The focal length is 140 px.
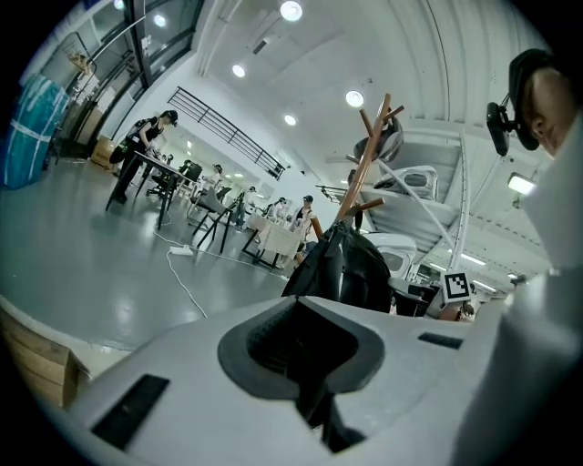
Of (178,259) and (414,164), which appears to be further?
(178,259)

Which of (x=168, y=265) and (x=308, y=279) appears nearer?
(x=308, y=279)

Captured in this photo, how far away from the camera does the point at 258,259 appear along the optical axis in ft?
7.507

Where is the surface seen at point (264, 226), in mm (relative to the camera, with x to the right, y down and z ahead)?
(-427, -51, 2009)

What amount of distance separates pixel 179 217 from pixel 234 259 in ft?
4.836

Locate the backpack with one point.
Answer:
[342,269]

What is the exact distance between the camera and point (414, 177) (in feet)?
1.741

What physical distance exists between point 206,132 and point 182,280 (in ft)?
17.330

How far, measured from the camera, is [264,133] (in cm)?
509.3

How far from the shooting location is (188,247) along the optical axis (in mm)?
1314

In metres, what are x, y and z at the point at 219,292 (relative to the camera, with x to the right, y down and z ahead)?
(-0.625, 0.539, 1.030)

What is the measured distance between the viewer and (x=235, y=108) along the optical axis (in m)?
3.931

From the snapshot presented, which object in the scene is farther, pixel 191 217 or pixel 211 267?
pixel 191 217

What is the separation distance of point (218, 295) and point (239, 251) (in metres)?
1.375

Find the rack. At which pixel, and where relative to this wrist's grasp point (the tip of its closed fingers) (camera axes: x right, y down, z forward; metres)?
(364, 165), offset (0.203, -0.244, 0.248)

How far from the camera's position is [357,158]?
405 mm

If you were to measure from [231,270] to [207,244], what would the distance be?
2.124 feet

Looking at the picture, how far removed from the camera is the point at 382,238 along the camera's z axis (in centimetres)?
63.0

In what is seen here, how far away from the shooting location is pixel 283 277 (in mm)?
2199
